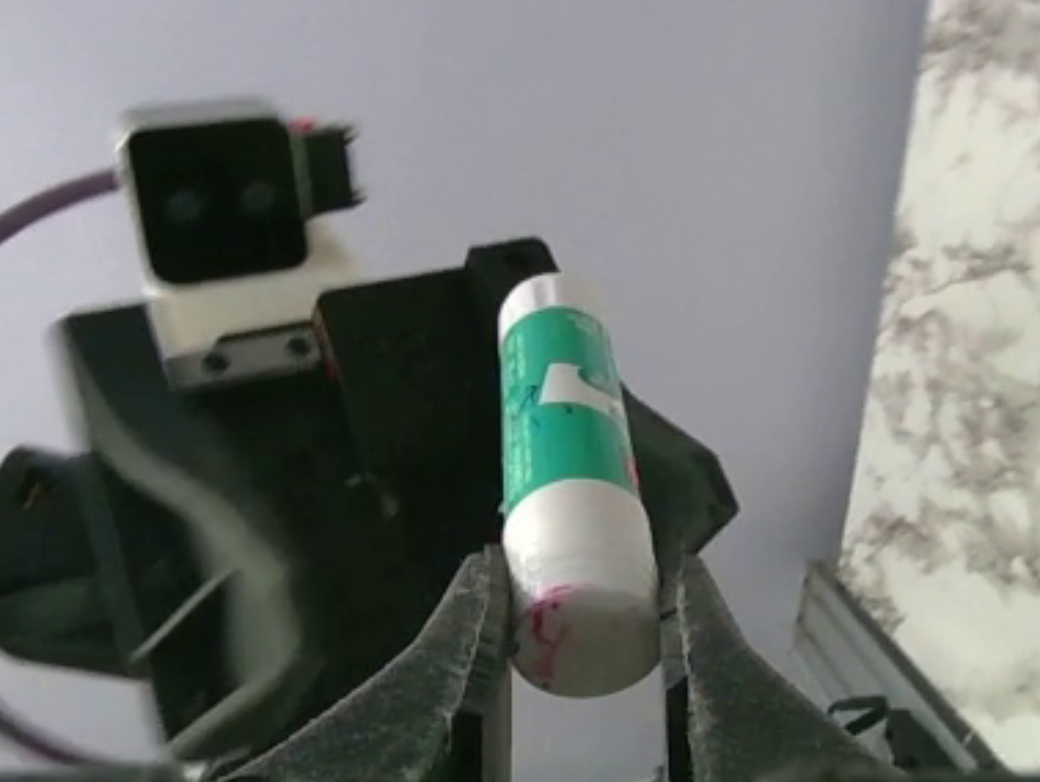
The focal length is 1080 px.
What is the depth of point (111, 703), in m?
0.740
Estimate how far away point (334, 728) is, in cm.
9.1
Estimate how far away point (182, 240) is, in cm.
26.8
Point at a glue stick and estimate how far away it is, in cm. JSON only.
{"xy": [576, 538], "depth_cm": 13.5}
